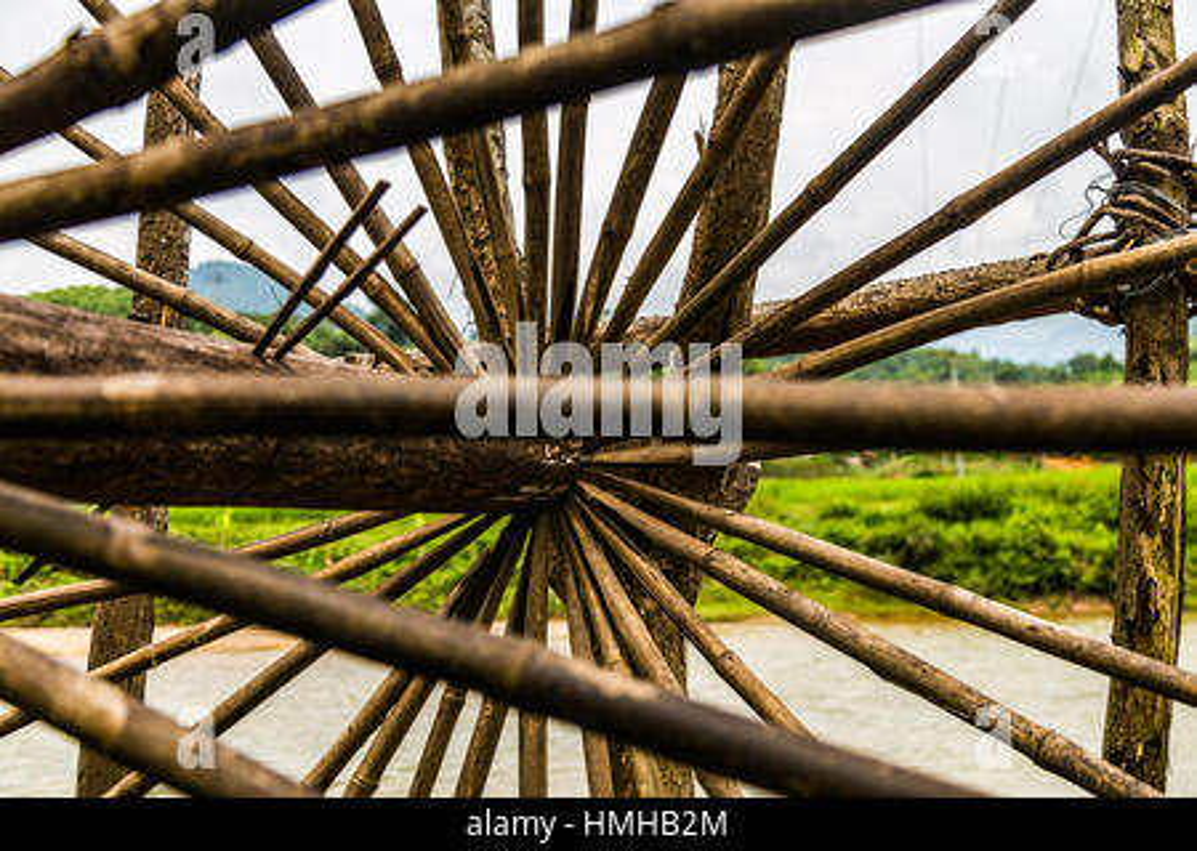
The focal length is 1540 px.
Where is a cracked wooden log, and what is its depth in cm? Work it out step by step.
Pixel: (881, 304)
Endpoints: (626, 341), (1046, 267)
Apparent size = √((1046 - 626)² + (341 - 267)²) = 426 px
Physical size ≈ 120.0 cm
Distance from the camera = focal length · physical size / apparent size = 1540 · 120.0 / 426 = 433.8 cm
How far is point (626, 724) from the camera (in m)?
2.070
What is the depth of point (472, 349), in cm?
359.8
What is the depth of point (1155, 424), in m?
2.006
